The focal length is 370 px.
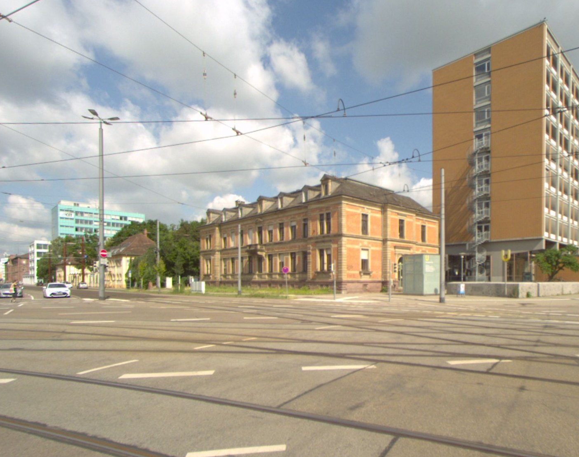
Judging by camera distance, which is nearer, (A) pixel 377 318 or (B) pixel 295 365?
(B) pixel 295 365

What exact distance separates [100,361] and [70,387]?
2.03m

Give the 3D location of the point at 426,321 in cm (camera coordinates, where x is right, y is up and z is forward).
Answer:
(594, -395, 1504)

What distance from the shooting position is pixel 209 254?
6734 cm

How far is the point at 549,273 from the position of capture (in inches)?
1777

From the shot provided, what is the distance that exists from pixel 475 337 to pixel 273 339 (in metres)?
6.22

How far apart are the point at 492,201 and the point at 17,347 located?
58.9 m

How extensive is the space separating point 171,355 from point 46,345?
12.1 feet

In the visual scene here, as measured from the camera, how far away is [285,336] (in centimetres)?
1097

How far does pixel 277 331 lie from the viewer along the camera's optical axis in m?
12.2

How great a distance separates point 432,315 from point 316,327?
310 inches

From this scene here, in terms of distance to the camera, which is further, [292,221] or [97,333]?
[292,221]

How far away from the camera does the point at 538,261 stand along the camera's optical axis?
150 ft

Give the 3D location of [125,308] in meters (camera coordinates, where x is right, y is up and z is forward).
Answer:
(-8.99, -4.65, 22.48)

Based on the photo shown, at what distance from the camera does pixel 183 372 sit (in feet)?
23.2

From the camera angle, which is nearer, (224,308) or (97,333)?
(97,333)

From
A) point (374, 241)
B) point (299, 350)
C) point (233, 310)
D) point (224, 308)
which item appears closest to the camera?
point (299, 350)

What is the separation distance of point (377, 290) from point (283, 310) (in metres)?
26.1

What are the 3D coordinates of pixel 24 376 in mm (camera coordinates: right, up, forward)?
(-4654, -2693, 7274)

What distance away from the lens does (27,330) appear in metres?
13.8

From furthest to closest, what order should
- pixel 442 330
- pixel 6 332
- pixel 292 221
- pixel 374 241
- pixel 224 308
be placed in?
pixel 292 221 > pixel 374 241 > pixel 224 308 > pixel 6 332 > pixel 442 330

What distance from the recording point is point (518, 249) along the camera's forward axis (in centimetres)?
5088

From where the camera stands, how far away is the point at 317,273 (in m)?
43.8
